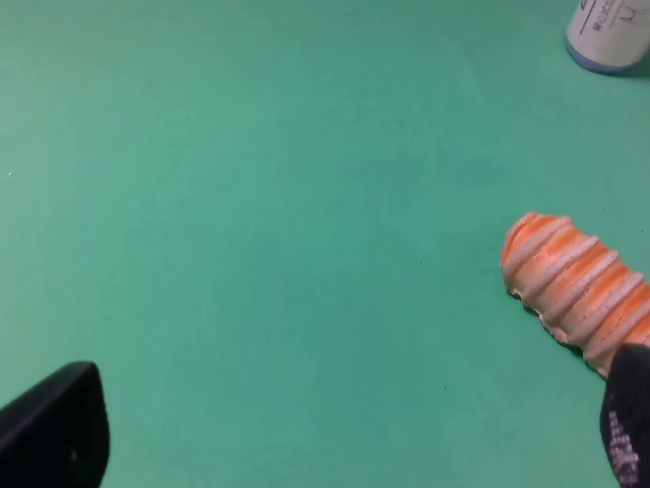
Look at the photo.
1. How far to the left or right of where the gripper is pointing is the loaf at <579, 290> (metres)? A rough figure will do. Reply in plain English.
The sideways correction needed to align the end effector with the loaf at <579, 290> is 0.14 m to the right.
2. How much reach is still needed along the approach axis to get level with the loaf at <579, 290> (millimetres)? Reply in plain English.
The along-axis distance from the fingertips to the loaf at <579, 290> works out to 216 mm.
